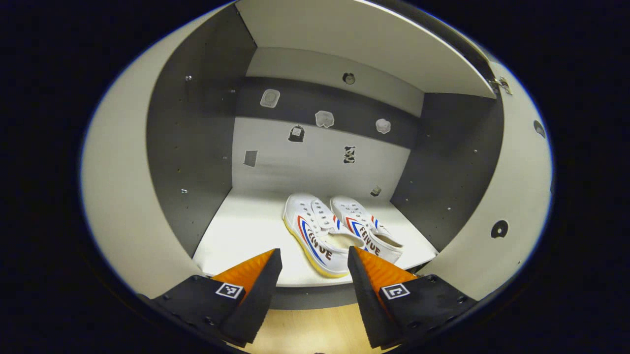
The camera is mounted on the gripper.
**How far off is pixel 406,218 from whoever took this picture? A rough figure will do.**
15 in

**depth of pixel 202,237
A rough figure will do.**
8 in

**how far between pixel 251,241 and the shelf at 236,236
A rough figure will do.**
1 in

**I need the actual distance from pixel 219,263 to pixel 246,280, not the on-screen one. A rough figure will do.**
6 in

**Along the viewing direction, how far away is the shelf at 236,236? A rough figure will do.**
9 in

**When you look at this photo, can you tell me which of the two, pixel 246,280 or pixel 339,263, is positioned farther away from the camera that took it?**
pixel 339,263

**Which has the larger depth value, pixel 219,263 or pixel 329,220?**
pixel 329,220

